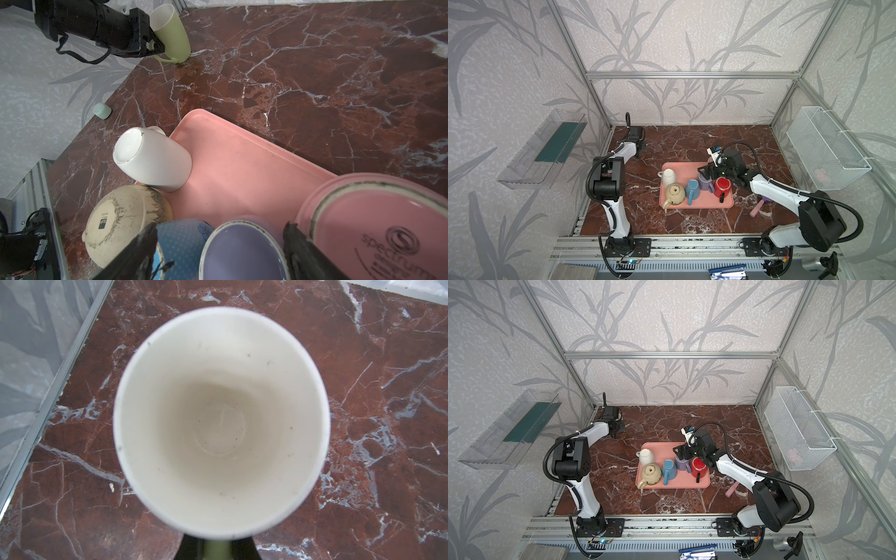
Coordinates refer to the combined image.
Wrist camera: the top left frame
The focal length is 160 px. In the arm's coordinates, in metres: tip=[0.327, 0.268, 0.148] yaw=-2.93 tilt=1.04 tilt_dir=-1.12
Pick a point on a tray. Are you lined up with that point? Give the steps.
Tray: pixel (242, 169)
Where the gripper would land, going straight down: (241, 233)
Error right in the picture ≈ -0.014 m
Error up in the picture ≈ 0.085 m
Picture right, in the arm's axes = (cos(yaw), sin(yaw)) = (cos(-2.93), sin(-2.93)) = (-0.978, -0.210)
Picture up, in the arm's axes = (-sin(yaw), cos(yaw)) = (0.210, -0.978)
Move = error right * picture right + error up * picture up = -0.014 * (-0.978, -0.210) + 0.085 * (0.210, -0.978) = (0.032, -0.080) m
Target = tip + move = (0.327, 0.268) + (0.032, -0.080) = (0.359, 0.188) m
Distance to move = sqrt(0.032^2 + (-0.080)^2) = 0.086 m
Lined up (within 0.02 m)? 0.086 >= 0.02, so no
